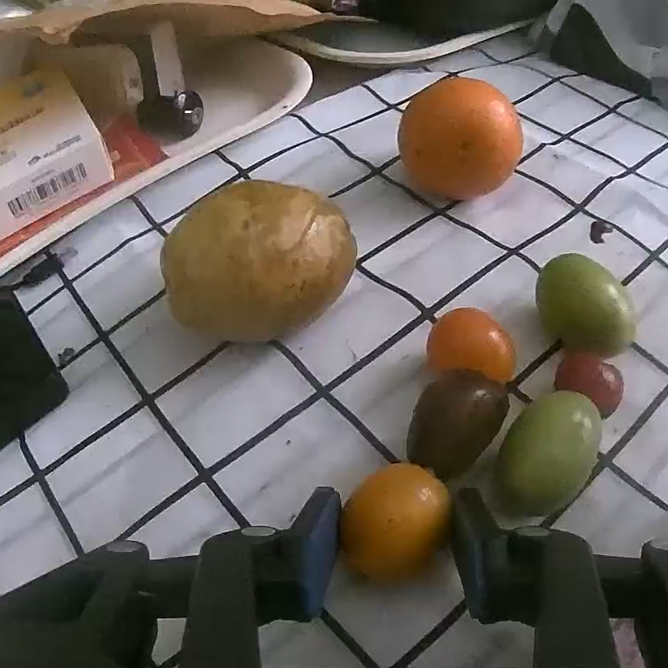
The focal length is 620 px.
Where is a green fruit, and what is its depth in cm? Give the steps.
Position in the image: (587, 310)
Opposite edges: (543, 267), (624, 348)
Span in pixels = sqrt((624 - 543)^2 + (348 - 267)^2) = 115 px
True span ≈ 3.9 cm
Depth = focal length * true span / span in pixels = 620 * 3.9 / 115 = 21.0 cm
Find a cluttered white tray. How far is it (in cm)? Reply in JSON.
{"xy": [247, 83], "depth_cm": 31.1}
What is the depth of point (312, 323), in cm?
21.4
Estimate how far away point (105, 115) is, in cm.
29.0
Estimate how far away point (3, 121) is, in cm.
24.7
